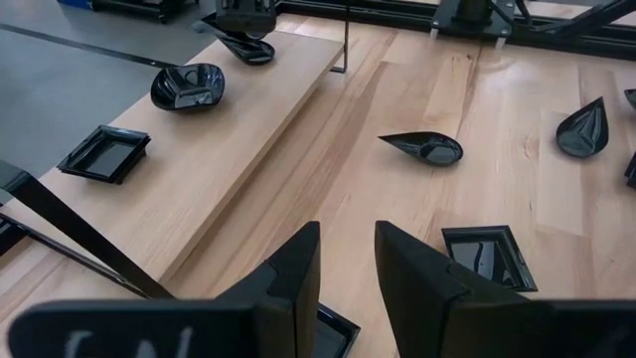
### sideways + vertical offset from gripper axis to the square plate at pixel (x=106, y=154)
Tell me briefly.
You'd move 22.7cm to the left and 2.9cm down.

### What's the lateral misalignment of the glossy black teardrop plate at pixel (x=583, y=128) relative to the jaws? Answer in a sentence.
The TCP must translate sideways to align with the glossy black teardrop plate at pixel (x=583, y=128), by 29.6cm to the right.

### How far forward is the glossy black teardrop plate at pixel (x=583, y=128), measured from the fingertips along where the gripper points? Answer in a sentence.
Looking down the gripper's axis, the fingertips are behind the glossy black teardrop plate at pixel (x=583, y=128) by 27.5cm.

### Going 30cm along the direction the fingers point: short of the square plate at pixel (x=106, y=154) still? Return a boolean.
False

